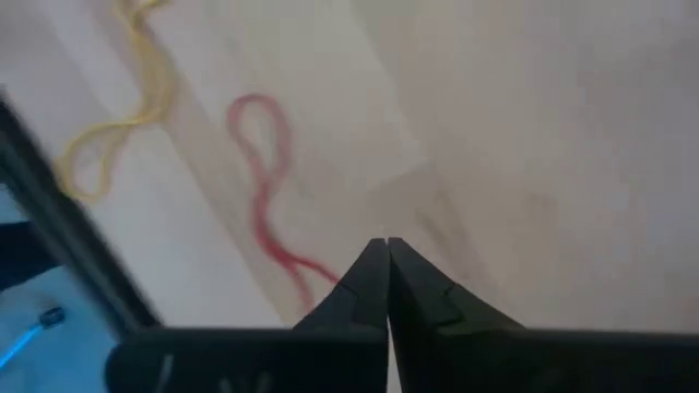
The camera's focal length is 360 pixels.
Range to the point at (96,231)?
It's 0.205 m away.
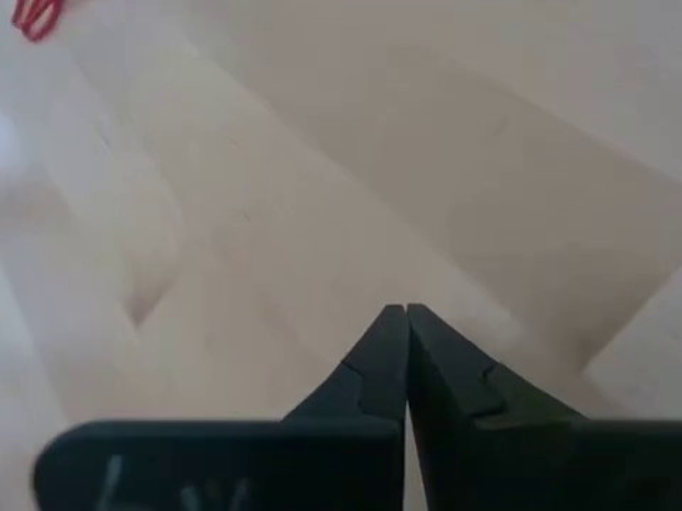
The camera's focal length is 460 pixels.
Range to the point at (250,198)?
It's 0.163 m away.
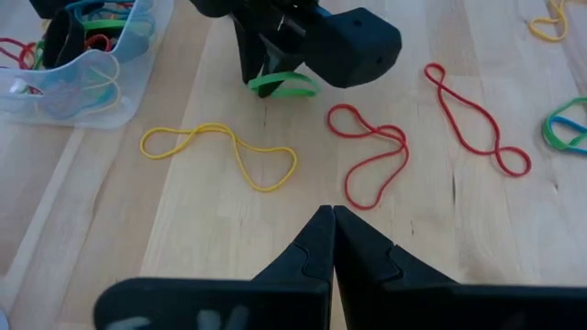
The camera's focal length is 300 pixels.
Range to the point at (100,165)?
It's 0.246 m away.
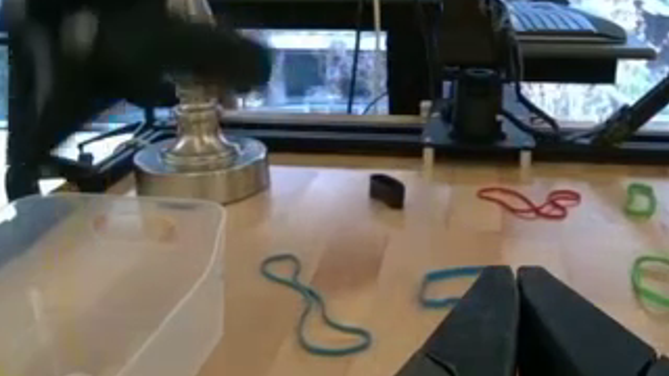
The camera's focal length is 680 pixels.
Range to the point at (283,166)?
It's 0.746 m away.
